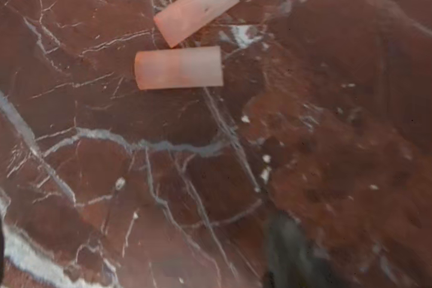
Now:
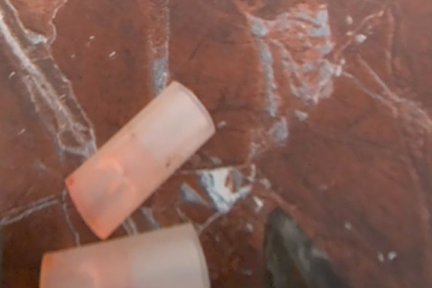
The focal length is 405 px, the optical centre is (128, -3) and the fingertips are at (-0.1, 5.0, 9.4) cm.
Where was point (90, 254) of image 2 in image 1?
[162, 53]
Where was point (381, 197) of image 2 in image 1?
[350, 52]
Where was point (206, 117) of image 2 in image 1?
out of view
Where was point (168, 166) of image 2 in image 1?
[207, 12]
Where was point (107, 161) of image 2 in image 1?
[174, 8]
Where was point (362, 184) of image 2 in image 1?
[338, 43]
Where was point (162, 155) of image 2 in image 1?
[204, 6]
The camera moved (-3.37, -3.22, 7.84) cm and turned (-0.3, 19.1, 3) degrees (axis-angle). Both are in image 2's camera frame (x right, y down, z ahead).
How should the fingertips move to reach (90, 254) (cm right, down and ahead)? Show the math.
In image 1: (162, 53)
Lens distortion: small
Without the rotation = (162, 53) rotated by (0.3, -19.1, -3) degrees = (28, 54)
Shift in y = 54 - 254 = -200 px
Pixels from centre = 54 - (-3) = 57 px
Depth = (focal length × move down - pixels from centre × move ahead) / shift = (405 × (-3.22) - 57 × 7.84) / (-200) = (-1304.1 - 446.88) / (-200) = -1750.98 / (-200) = 8.8 cm
Right of the camera ≈ -0.8 cm
Down from the camera ≈ 5.2 cm
Offset = (right, down, depth) - fingertips = (-0.8, 5.2, 8.8) - (-0.1, 5.0, 9.4) = (-0.7, 0.2, -0.6) cm
Between the fingers? yes
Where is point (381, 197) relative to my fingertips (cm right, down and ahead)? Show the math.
In image 1: (350, 52)
Lens distortion: small
Without the rotation = (350, 52) rotated by (0.3, -19.1, -3) degrees = (199, 37)
Shift in x = 199 - 381 = -182 px
Pixels from centre = 199 - 128 = 71 px
Depth = (focal length × move right - pixels from centre × move ahead) / shift = (405 × (-3.37) - 71 × 7.84) / (-182) = (-1364.85 - 556.64) / (-182) = -1921.49 / (-182) = 10.6 cm
Right of the camera ≈ 6.7 cm
Down from the camera ≈ 4.9 cm
Offset = (right, down, depth) - fingertips = (6.7, 4.9, 10.6) - (-0.1, 5.0, 9.4) = (6.8, -0.1, 1.2) cm
Between the fingers? no
